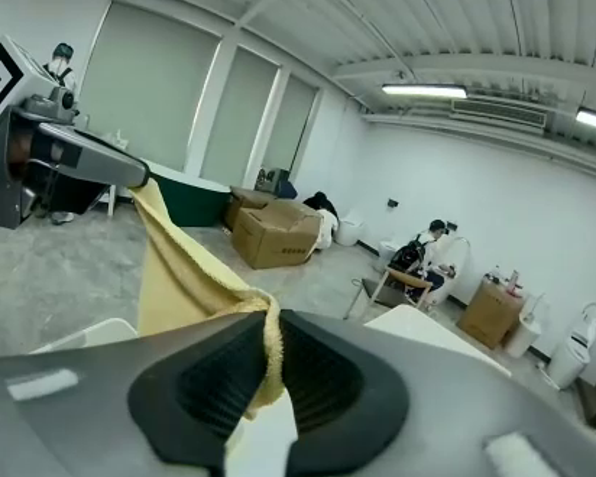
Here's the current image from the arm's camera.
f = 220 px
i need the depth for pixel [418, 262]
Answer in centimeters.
~268.0 cm.
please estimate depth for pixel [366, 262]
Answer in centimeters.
~387.7 cm.
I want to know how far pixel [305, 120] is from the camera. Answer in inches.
~146.8 in.
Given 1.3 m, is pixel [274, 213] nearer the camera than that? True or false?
False.
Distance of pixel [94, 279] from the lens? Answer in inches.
~48.4 in.
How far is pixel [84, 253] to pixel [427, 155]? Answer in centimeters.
~509.6 cm.
